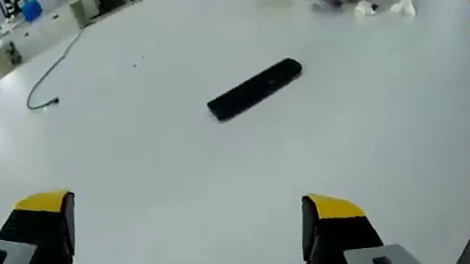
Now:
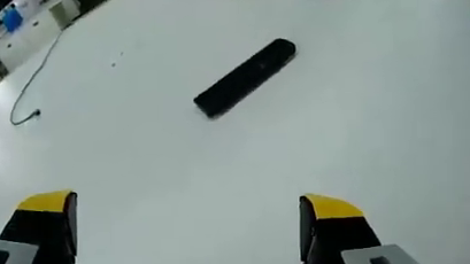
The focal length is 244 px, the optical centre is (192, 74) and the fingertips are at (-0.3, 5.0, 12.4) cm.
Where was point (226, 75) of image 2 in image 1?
[238, 85]
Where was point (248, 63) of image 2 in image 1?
[258, 78]
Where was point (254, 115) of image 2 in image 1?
[260, 122]
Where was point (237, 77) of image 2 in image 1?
[248, 88]
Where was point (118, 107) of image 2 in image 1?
[135, 105]
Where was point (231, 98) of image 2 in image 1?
[241, 105]
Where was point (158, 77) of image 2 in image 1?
[175, 82]
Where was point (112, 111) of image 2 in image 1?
[128, 109]
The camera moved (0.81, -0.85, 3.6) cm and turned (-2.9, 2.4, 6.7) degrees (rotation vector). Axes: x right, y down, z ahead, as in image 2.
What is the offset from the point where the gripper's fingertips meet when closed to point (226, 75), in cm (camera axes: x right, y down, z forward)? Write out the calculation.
Match in image 1: (238, 85)
Lens distortion: small
Corrected for the turn = (238, 85) rotated by (2.9, -2.4, -6.7) degrees = (228, 68)
Parallax in y = 68 - 75 = -7 px, too small to triangulate
Depth by eye ≈ 31.3 cm
Right of the camera = (x - centre x) · depth / focal length = (226 - 192) · 31.3 / 244 = 4.4 cm
Down from the camera = (y - centre y) · depth / focal length = (75 - 74) · 31.3 / 244 = 0.1 cm
Offset = (right, down, depth) - fingertips = (4.4, 0.1, 31.3) - (-0.3, 5.0, 12.4) = (4.7, -4.9, 18.9) cm
Between the fingers? no
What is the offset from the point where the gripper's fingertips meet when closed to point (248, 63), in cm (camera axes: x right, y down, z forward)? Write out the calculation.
Match in image 1: (258, 78)
Lens distortion: small
Corrected for the turn = (258, 78) rotated by (2.9, -2.4, -6.7) degrees = (247, 59)
Parallax in y = 59 - 63 = -4 px, too small to triangulate
Depth by eye ≈ 31.2 cm
Right of the camera = (x - centre x) · depth / focal length = (248 - 192) · 31.2 / 244 = 7.2 cm
Down from the camera = (y - centre y) · depth / focal length = (63 - 74) · 31.2 / 244 = -1.4 cm
Offset = (right, down, depth) - fingertips = (7.2, -1.4, 31.2) - (-0.3, 5.0, 12.4) = (7.5, -6.4, 18.8) cm
Between the fingers? no
